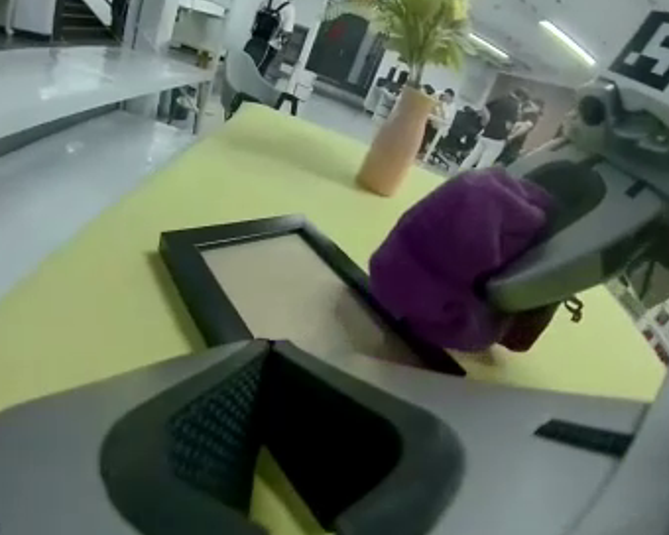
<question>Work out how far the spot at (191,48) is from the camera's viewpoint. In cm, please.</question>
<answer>352.5 cm</answer>
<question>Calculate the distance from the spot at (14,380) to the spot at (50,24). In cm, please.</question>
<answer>387.1 cm</answer>
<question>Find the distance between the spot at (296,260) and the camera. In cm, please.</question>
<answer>19.9 cm</answer>
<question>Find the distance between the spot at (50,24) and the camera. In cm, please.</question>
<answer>144.1 cm</answer>
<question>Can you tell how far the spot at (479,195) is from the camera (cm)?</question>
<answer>13.8 cm</answer>
